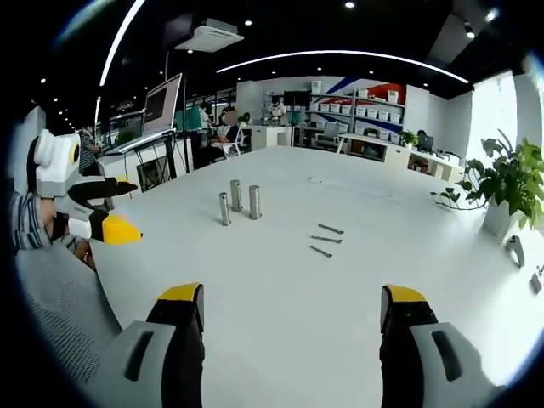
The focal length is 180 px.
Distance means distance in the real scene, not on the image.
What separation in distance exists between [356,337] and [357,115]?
5186mm

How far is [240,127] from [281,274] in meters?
2.617

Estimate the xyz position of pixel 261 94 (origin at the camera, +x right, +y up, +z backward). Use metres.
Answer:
(-0.746, 3.845, -5.204)

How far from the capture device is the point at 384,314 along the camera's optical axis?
106mm

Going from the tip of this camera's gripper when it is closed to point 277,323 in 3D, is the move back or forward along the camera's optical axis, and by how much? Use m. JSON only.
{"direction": "forward", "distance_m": 0.039}

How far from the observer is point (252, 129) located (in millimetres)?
3387

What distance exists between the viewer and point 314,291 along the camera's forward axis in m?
0.204

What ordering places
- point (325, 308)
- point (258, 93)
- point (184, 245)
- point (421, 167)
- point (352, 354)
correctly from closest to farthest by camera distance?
point (352, 354), point (325, 308), point (184, 245), point (421, 167), point (258, 93)

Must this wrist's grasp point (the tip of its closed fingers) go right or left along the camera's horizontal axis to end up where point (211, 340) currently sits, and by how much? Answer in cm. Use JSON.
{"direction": "left", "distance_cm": 7.8}

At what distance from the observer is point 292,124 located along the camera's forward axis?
3793mm

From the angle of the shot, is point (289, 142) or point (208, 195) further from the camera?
point (289, 142)

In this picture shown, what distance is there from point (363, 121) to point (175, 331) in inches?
207.63

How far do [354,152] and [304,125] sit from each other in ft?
5.677

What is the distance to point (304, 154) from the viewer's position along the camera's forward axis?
944mm

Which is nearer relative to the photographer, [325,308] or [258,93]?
[325,308]

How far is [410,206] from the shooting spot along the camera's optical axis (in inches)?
16.66

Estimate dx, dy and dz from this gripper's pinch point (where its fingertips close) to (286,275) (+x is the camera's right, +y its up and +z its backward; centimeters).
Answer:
(0.1, -2.8, -10.2)

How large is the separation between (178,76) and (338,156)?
902 millimetres

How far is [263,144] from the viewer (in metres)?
3.368

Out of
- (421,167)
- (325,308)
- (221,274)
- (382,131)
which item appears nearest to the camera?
(325,308)

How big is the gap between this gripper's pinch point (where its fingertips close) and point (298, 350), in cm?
7.9

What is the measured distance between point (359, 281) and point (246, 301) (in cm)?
14.9

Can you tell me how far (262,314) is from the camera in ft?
0.571

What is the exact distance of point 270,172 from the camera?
62.8 centimetres

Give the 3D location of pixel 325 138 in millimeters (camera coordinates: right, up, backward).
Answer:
(1142, 1882, -4489)

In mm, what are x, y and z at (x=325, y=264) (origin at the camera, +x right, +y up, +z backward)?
(61, -82, -246)

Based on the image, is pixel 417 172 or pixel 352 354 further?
pixel 417 172
